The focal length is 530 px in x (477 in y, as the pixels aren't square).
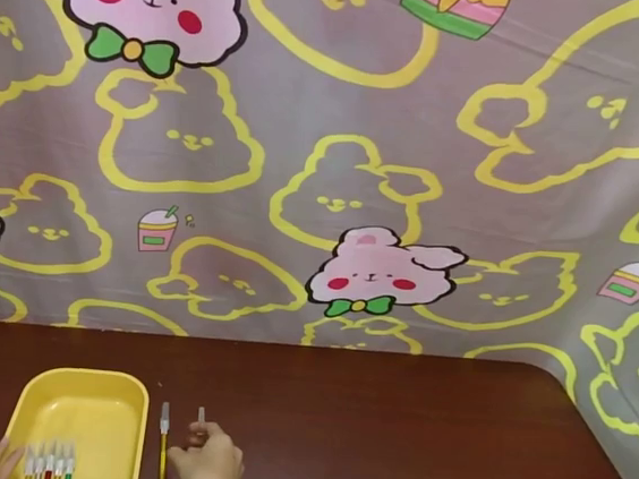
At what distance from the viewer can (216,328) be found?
848mm

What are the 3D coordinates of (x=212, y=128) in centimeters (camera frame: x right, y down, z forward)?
(-12.1, -14.3, 60.5)

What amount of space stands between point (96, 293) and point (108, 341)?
112mm

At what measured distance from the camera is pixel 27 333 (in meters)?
0.790

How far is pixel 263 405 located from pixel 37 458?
0.314m

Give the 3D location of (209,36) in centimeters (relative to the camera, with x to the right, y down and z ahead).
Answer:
(-10.8, -22.7, 52.1)

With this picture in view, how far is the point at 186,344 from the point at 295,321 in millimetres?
180

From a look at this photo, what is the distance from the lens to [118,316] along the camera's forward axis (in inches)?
31.66

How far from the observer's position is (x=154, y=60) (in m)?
0.554

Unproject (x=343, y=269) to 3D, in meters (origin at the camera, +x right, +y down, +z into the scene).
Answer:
(0.030, 0.046, 0.776)

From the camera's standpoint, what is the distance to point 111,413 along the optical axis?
643 millimetres

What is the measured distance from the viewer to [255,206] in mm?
676

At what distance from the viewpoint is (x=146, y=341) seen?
835 mm

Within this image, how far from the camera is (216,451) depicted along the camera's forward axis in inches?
22.49

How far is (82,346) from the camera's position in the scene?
0.801 meters

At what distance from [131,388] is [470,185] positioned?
487mm

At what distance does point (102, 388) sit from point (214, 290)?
0.227 m
